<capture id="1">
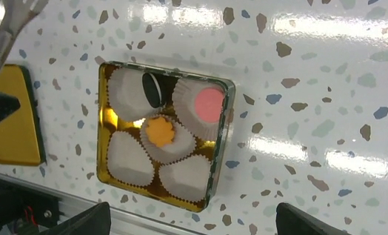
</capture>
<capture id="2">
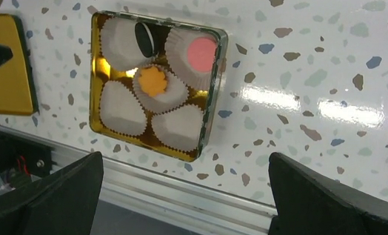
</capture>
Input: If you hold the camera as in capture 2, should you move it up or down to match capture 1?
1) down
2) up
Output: 2)
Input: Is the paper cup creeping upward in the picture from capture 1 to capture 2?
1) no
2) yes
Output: 2)
